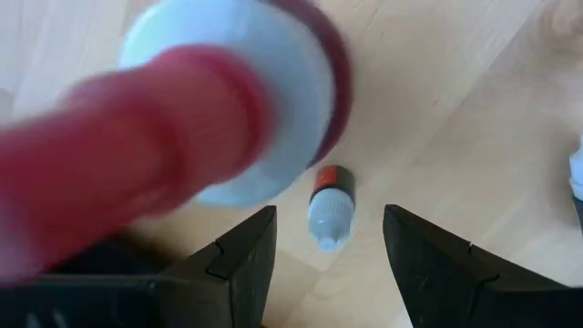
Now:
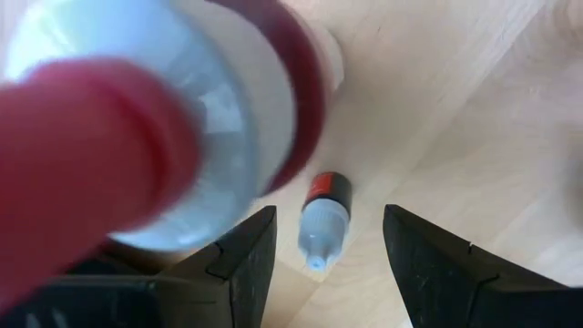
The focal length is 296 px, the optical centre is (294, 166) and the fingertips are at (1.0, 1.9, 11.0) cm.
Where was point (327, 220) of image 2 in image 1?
[335, 207]
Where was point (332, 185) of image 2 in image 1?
[338, 177]
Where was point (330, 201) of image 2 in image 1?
[336, 191]
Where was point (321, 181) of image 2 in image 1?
[327, 173]
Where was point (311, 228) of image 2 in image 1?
[319, 214]
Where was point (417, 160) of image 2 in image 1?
[414, 157]
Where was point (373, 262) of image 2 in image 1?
[376, 253]
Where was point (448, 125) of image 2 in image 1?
[444, 124]
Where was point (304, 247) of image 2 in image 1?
[314, 231]
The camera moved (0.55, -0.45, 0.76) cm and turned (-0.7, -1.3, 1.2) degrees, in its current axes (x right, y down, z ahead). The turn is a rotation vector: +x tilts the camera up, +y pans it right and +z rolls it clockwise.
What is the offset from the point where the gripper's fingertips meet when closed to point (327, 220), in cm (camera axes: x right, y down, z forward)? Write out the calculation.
Same point in image 1: (335, 207)
Lens distortion: small
With the camera's turn undone = (335, 207) rotated by (0.7, 1.3, -1.2) degrees = (343, 203)
Parallax in y = 203 - 220 = -17 px
Pixels from centre = 203 - 166 = 37 px
Depth = (focal length * move down - pixels from centre * move ahead) / parallax = (296 * (-0.45) - 37 * 0.76) / (-17) = (-133.2 - 28.12) / (-17) = -161.32 / (-17) = 9.5 cm
Right of the camera = (x - centre x) * depth / focal length = (327 - 294) * 9.5 / 296 = 1.1 cm
Down from the camera = (y - centre y) * depth / focal length = (220 - 166) * 9.5 / 296 = 1.7 cm
From the fingertips = (right, down, depth) - fingertips = (1.1, 1.7, 9.5) - (1.0, 1.9, 11.0) = (0.1, -0.2, -1.5) cm
Is that point where the fingertips would close? yes
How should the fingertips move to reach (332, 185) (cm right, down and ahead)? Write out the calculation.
Same point in image 1: (338, 177)
Lens distortion: small, but there's too little parallax to triangulate reliably
Depth: about 11.5 cm
Right of the camera = (x - centre x) * depth / focal length = (332 - 294) * 11.5 / 296 = 1.5 cm
Down from the camera = (y - centre y) * depth / focal length = (185 - 166) * 11.5 / 296 = 0.7 cm
From the fingertips = (right, down, depth) - fingertips = (1.5, 0.7, 11.5) - (1.0, 1.9, 11.0) = (0.5, -1.2, 0.5) cm
Is that point where the fingertips would close? maybe
